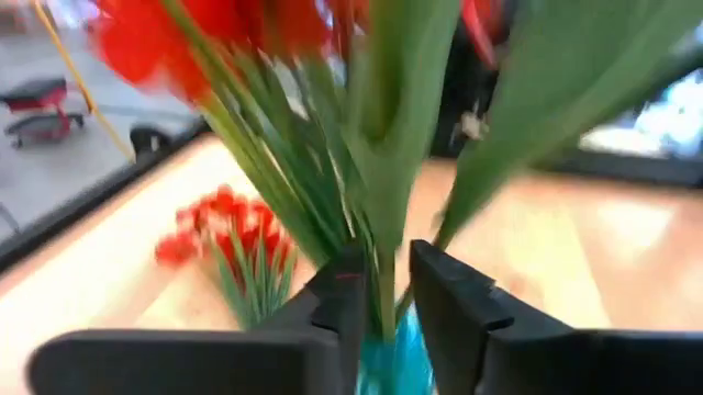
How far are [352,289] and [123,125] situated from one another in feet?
11.025

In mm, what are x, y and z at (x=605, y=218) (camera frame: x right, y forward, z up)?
(288, 404, -20)

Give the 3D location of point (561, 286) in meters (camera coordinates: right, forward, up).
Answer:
(0.189, 0.322, -0.078)

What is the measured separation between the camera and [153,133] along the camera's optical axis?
1.754 feet

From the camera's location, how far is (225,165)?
50.9 cm

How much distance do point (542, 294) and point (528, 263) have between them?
3.8cm

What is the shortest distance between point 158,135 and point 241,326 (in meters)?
0.377

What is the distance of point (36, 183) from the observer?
215.1 cm

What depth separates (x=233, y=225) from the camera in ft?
1.101

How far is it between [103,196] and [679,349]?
1.711 feet

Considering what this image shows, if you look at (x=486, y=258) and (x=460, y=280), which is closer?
(x=460, y=280)

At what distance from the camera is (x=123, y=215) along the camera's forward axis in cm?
41.1

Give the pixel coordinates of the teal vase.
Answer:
(390, 368)

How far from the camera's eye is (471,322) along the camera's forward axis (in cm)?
6.2

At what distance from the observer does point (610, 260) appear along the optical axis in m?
0.348

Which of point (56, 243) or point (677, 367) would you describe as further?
point (56, 243)

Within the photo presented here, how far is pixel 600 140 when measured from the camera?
0.540 meters

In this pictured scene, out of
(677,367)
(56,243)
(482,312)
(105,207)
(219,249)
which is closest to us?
(677,367)
